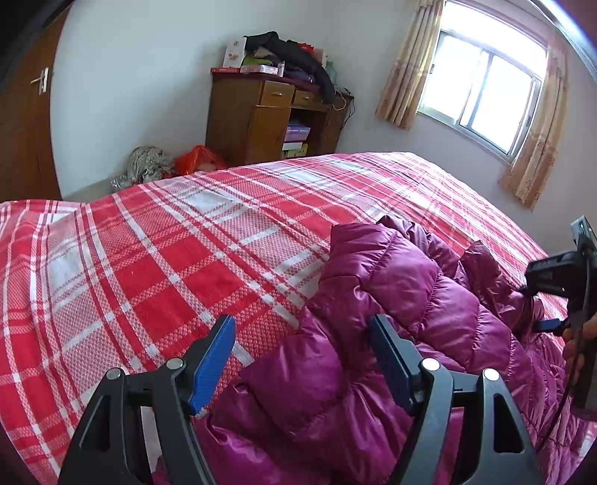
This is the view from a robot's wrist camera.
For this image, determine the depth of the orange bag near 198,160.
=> 1.26 meters.
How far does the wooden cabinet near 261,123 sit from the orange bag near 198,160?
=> 0.46 meters.
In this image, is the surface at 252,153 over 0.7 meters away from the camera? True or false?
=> True.
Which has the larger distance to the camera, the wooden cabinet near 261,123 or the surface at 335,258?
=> The wooden cabinet near 261,123.
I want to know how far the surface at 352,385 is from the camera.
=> 0.11 meters.
